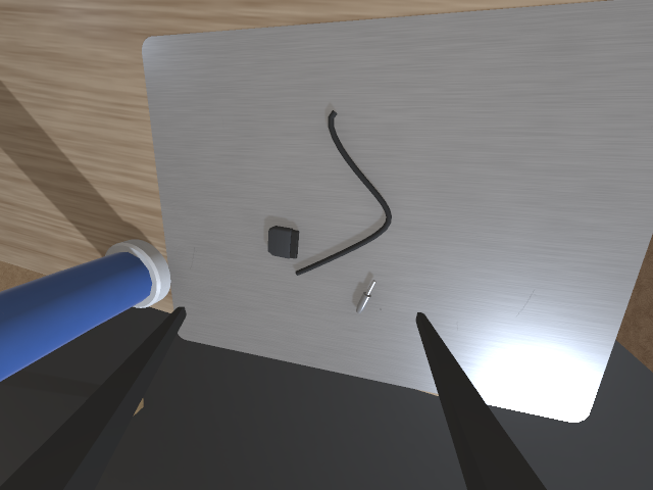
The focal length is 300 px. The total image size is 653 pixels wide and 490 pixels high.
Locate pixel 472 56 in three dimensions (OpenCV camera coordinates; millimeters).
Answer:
(120, -154, 245)

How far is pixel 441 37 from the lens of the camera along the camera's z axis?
247 mm

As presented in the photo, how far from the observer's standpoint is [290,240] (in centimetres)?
32.3

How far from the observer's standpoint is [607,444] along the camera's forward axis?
3.865 ft

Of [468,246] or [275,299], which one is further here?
[275,299]

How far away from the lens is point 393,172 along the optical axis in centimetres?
28.5

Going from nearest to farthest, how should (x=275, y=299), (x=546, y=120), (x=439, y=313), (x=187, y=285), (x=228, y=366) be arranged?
(x=546, y=120), (x=439, y=313), (x=275, y=299), (x=187, y=285), (x=228, y=366)

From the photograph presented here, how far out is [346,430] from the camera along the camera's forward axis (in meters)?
1.504

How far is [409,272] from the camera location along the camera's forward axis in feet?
1.007

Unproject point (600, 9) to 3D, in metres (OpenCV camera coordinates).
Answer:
(0.199, -0.171, 0.218)

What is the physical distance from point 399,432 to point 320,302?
4.595ft

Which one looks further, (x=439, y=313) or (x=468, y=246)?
(x=439, y=313)

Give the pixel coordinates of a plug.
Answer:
(364, 298)

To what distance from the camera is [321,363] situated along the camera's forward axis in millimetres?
366

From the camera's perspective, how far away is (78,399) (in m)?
2.050

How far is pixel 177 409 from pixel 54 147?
188.6 cm

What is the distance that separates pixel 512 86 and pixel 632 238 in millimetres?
160

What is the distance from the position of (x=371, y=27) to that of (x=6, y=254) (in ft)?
2.013
